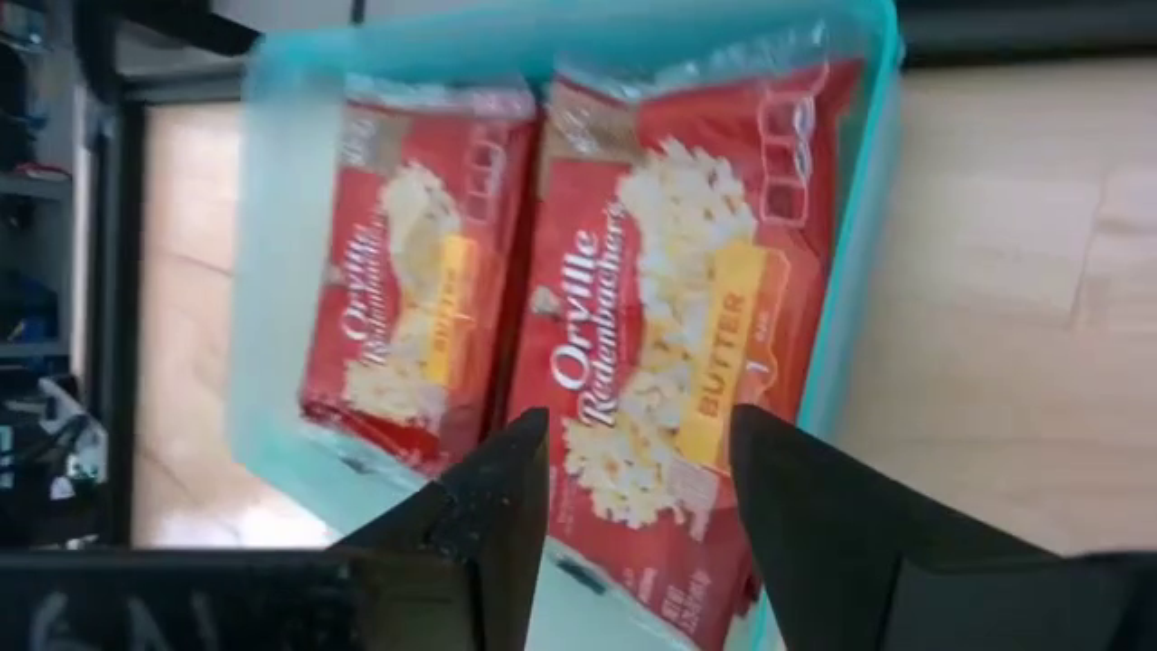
Question: How long is the packet at column 436, row 136 physically in metres? Answer in JSON.
Answer: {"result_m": 0.155}

Question: So which is further, the shallow teal-green plastic tray or the packet at column 436, row 136? Answer in JSON.
Answer: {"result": "packet"}

